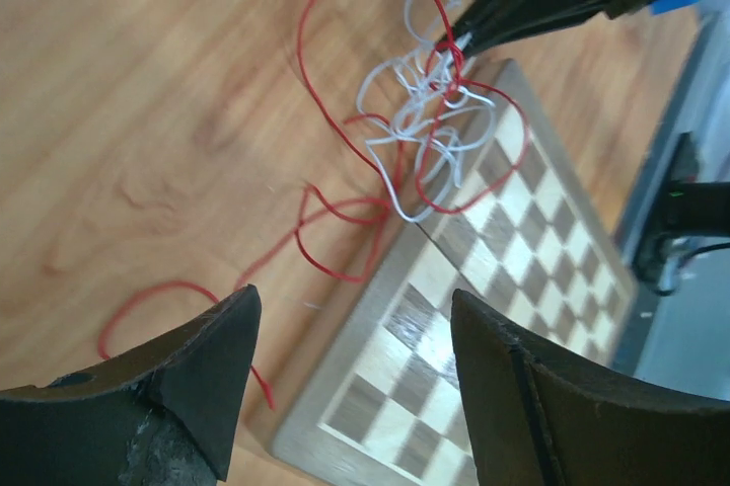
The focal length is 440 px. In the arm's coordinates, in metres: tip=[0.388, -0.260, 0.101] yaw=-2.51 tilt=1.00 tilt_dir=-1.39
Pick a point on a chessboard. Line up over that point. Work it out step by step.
Chessboard: pixel (372, 430)
Spot straight below the gripper: (254, 275)
Error right in the picture ≈ 0.062 m
Error up in the picture ≈ -0.089 m
Picture right, in the arm's axes = (cos(yaw), sin(yaw)) = (cos(-2.51), sin(-2.51)) = (-0.807, -0.590)
Picture up, in the arm's axes = (-sin(yaw), cos(yaw)) = (0.590, -0.807)
Move = error right · picture right + error up · picture up = 0.062 · (-0.807, -0.590) + (-0.089) · (0.590, -0.807) = (-0.103, 0.035) m
New position = tip + move = (0.388, -0.260) + (-0.103, 0.035) = (0.285, -0.225) m
Distance to move = √((-0.103)² + 0.035²) = 0.109 m
Already lined up (within 0.02 m)? 0.109 ≥ 0.02, so no
